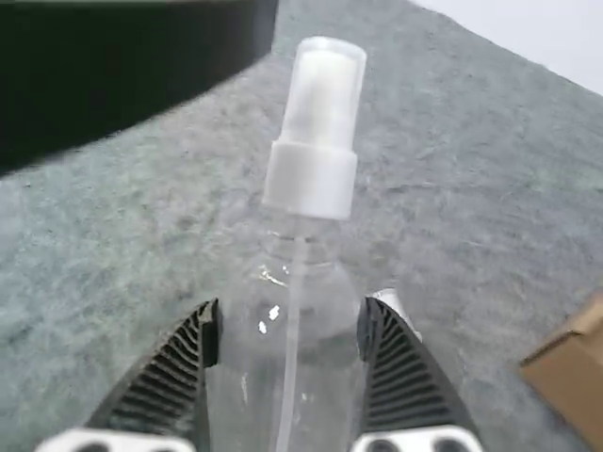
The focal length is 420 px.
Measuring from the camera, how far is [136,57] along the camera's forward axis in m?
0.099

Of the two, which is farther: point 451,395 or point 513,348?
point 513,348

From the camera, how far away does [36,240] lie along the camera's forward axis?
0.248 meters

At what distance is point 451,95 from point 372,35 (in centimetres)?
10.9

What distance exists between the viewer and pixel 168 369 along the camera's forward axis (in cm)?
9.3

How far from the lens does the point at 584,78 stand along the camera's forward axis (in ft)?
1.274

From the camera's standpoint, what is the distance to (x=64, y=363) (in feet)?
0.687

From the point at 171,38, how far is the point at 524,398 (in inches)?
8.83

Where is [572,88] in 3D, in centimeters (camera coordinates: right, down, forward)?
(24.0, -12.7, 39.0)

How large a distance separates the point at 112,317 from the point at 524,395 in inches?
8.49

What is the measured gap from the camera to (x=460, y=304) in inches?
9.62

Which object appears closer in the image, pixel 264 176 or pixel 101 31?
pixel 101 31

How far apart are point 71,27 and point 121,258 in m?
0.179

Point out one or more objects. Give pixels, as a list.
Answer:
- capped bottle (287, 339)

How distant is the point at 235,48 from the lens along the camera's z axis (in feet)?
0.373

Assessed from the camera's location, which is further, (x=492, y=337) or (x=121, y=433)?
(x=492, y=337)

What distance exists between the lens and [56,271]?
9.37 inches

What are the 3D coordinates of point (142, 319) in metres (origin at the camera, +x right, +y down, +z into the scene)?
(-0.088, 0.049, 0.225)
